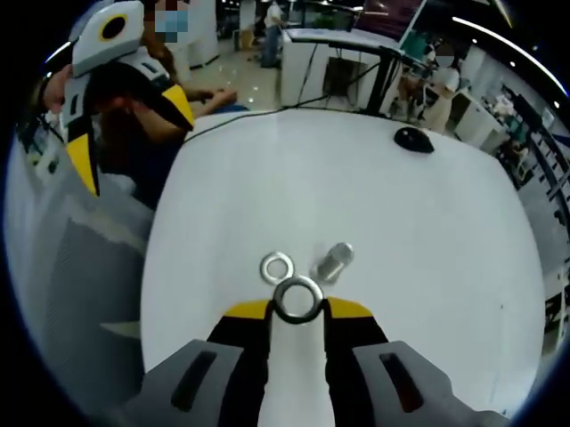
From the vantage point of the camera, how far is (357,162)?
0.936 feet

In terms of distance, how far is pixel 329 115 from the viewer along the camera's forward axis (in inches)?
13.99

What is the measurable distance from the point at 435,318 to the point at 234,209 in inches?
11.86

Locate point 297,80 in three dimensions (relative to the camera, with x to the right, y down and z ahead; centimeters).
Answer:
(5.7, -138.4, 154.7)

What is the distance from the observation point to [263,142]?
0.296m

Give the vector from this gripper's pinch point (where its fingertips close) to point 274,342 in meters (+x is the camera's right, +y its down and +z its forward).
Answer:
(-0.021, 0.063, 0.032)

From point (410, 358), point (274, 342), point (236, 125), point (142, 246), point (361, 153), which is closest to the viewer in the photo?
point (410, 358)

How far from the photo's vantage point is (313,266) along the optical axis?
7.89 inches

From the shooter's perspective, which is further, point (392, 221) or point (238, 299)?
point (392, 221)

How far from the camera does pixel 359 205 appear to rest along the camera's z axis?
0.243m

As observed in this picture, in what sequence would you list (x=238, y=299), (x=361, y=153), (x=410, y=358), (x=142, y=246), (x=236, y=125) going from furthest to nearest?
(x=236, y=125) → (x=361, y=153) → (x=142, y=246) → (x=238, y=299) → (x=410, y=358)

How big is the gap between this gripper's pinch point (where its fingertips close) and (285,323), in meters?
0.063

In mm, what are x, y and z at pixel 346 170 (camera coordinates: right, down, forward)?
(83, -72, 274)

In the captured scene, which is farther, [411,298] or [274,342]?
[411,298]

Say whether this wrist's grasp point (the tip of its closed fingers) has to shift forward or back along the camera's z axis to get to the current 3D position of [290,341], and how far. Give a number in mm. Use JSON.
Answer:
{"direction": "forward", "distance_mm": 34}

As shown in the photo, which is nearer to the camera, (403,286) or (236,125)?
(403,286)

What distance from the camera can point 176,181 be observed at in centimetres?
25.0

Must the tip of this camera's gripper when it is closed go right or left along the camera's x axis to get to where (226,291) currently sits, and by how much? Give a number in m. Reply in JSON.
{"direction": "left", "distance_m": 0.072}

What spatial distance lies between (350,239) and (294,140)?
191 mm

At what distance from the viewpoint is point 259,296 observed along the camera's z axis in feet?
0.594

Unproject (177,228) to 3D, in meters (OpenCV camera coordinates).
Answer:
(-0.147, 0.014, 0.213)

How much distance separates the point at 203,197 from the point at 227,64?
173.42 inches

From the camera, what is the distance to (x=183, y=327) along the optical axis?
154mm

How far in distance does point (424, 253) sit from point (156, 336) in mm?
358

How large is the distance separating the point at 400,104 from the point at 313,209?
7.404 ft

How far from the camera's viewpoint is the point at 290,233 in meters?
0.218

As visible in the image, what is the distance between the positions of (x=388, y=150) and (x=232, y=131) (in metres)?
0.295
